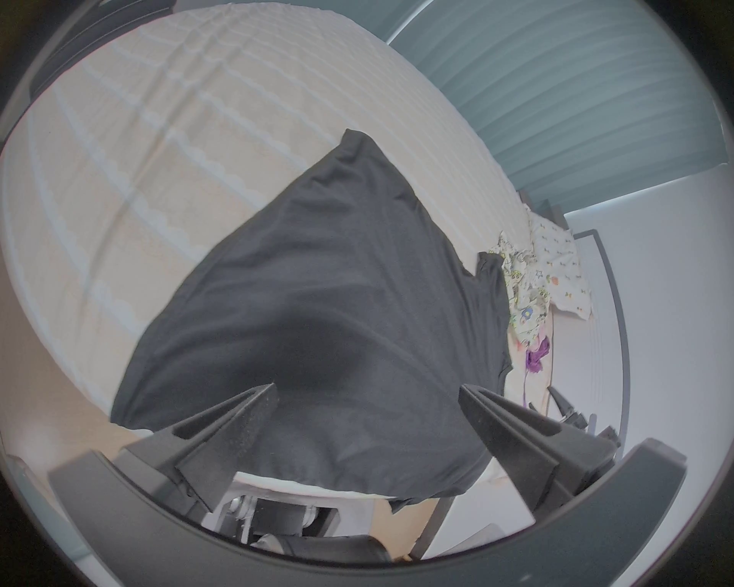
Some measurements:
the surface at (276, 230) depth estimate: 17.1 cm
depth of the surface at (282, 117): 19.7 cm
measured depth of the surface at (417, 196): 32.0 cm
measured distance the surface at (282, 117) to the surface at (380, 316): 29.1 cm
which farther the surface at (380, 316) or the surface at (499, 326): the surface at (499, 326)
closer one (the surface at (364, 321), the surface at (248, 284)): the surface at (248, 284)
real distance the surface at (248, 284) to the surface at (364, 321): 11.8 cm
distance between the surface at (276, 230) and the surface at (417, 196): 25.3 cm
